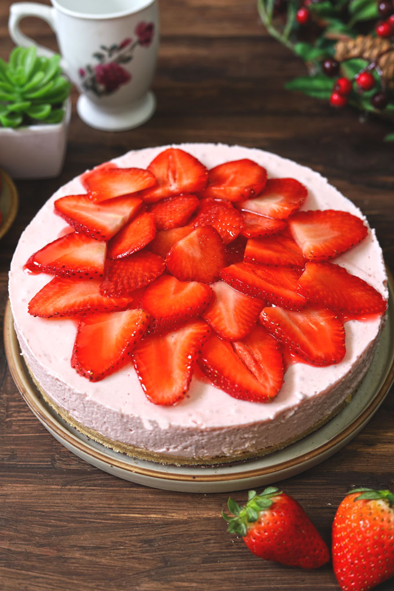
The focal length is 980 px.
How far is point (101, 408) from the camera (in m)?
0.509
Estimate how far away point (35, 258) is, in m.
0.564
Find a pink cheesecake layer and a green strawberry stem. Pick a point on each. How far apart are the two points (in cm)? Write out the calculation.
Pink cheesecake layer: at (201, 401), depth: about 50.6 cm
Green strawberry stem: at (248, 510), depth: about 48.1 cm
Offset across the image: about 5.6 cm
Depth offset = 50.6 - 48.1 = 2.5 cm
Straight-line distance = sqrt(offset across the image^2 + depth offset^2) = sqrt(5.6^2 + 2.5^2) = 6.1 cm
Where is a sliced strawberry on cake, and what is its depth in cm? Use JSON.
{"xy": [73, 298], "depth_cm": 53.9}
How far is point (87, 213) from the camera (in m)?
0.583
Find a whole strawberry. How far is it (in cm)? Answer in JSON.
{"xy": [277, 530], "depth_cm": 47.9}
